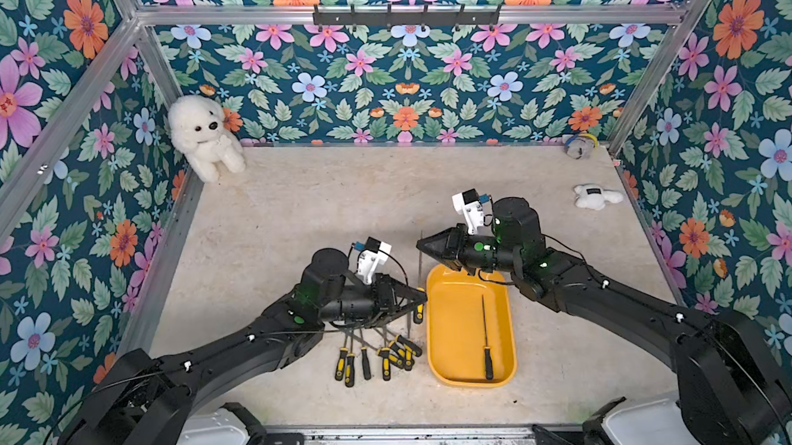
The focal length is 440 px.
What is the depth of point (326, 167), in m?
1.19
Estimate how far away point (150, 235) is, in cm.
106.3
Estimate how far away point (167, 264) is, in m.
1.03
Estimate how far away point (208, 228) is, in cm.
106.0
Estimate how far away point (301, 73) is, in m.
1.09
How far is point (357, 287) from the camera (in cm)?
66.1
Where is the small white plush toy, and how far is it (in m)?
(586, 196), 1.083 m
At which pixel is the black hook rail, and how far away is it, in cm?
(461, 18), 93.4 cm
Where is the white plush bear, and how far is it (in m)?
(195, 123), 1.035 m
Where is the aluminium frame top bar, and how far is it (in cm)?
(139, 16), 94.4 cm
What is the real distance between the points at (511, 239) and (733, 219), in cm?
53.0
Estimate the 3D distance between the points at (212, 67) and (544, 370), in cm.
100.4
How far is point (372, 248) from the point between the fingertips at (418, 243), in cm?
9.5
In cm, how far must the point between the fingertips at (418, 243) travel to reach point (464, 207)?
11.0
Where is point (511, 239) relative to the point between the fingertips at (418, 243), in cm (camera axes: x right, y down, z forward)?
13.3, -2.6, -13.9
